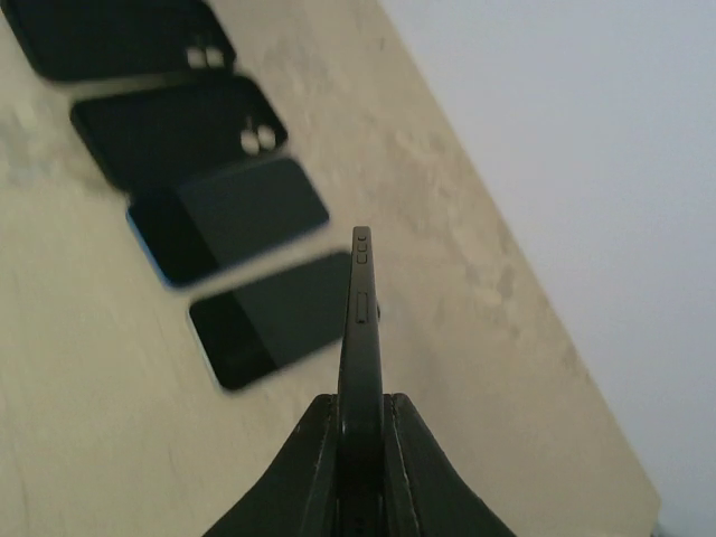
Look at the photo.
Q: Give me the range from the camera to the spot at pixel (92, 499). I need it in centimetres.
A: About 23.4 centimetres.
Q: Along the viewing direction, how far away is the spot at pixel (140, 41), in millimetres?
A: About 334 millimetres.
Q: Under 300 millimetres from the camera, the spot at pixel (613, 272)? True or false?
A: False.
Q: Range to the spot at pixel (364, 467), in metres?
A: About 0.072 metres.
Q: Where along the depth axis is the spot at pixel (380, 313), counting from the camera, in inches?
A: About 15.1 inches.
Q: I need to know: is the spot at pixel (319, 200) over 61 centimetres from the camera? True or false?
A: False.
